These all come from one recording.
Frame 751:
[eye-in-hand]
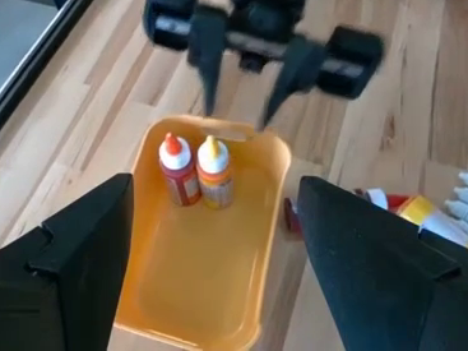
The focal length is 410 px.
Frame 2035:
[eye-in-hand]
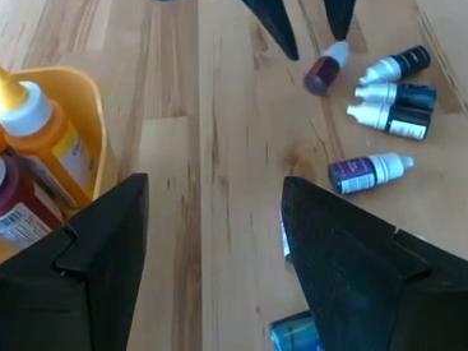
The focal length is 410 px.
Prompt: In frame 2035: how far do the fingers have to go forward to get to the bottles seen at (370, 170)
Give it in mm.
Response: 123

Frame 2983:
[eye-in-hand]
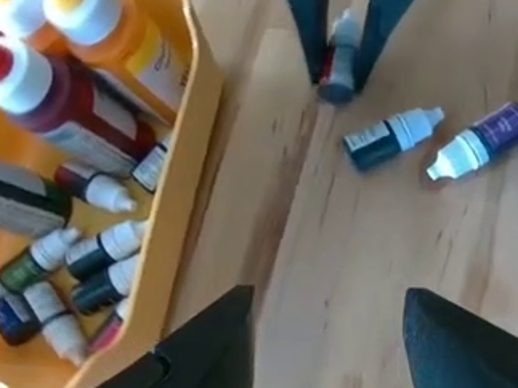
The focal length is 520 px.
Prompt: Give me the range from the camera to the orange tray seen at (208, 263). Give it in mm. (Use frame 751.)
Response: 419

